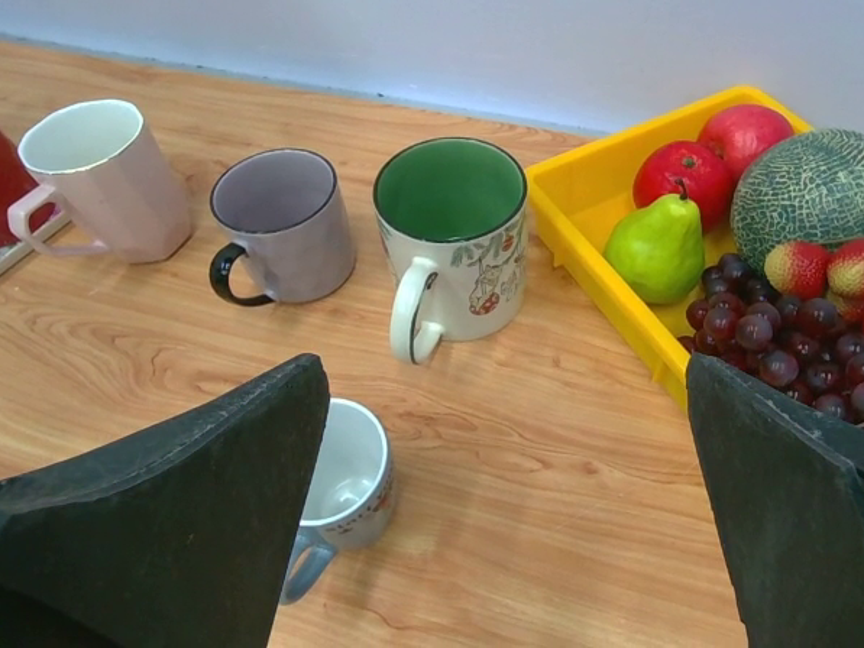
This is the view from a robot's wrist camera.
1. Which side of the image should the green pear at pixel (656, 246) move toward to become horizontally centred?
Left.
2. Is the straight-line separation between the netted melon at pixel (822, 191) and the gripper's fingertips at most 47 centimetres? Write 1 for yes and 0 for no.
1
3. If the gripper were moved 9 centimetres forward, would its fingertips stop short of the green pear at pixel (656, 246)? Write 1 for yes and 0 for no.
1
